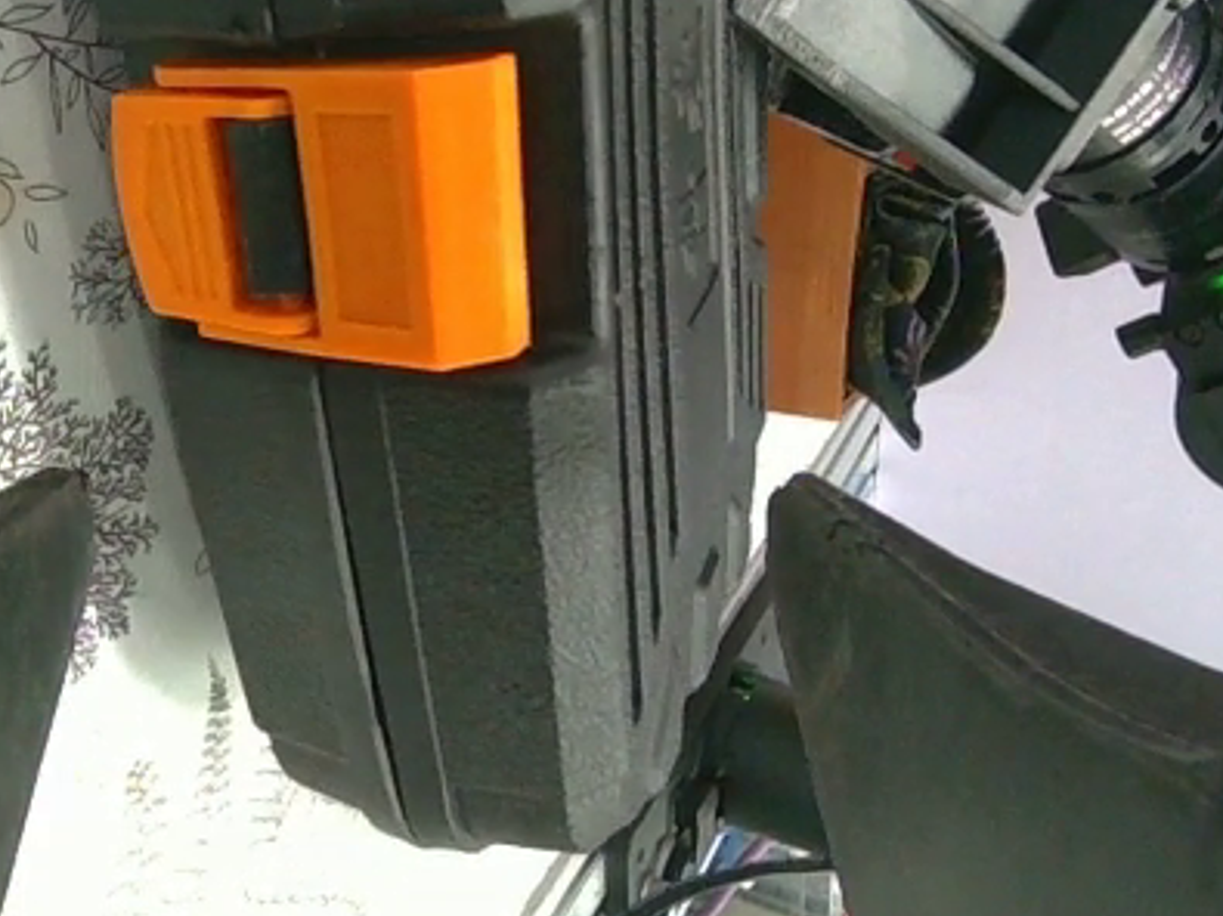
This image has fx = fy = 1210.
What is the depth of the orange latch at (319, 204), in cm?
14.6
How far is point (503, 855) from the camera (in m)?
0.350
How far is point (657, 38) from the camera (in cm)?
16.4
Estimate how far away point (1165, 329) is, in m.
0.336
